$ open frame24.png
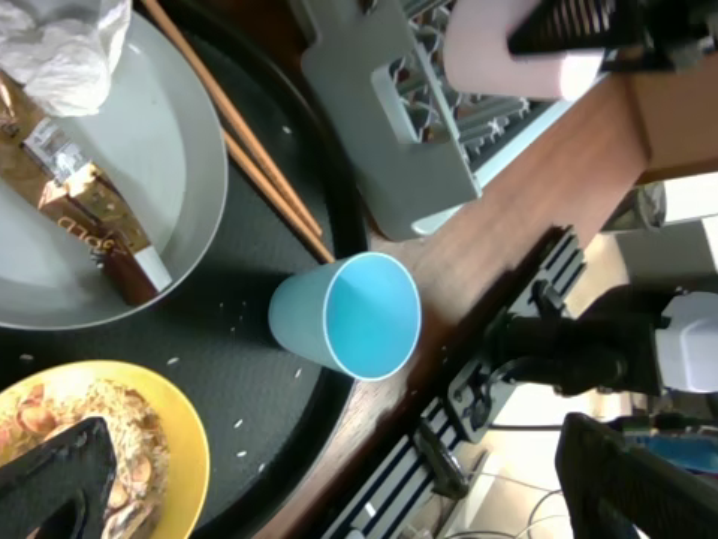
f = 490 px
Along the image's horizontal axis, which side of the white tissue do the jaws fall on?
right
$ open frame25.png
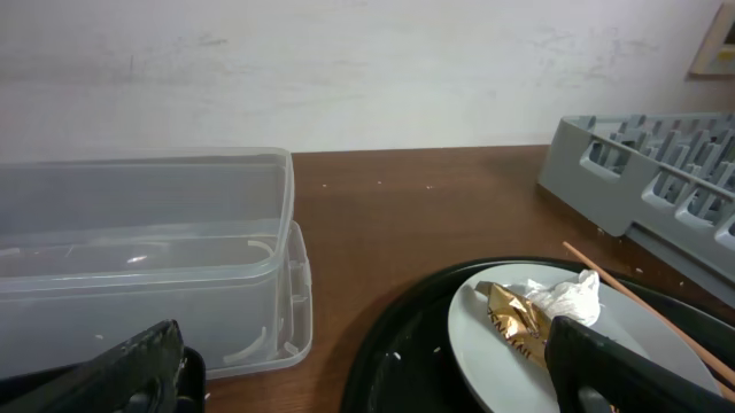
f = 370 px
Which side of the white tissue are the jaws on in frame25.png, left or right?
left
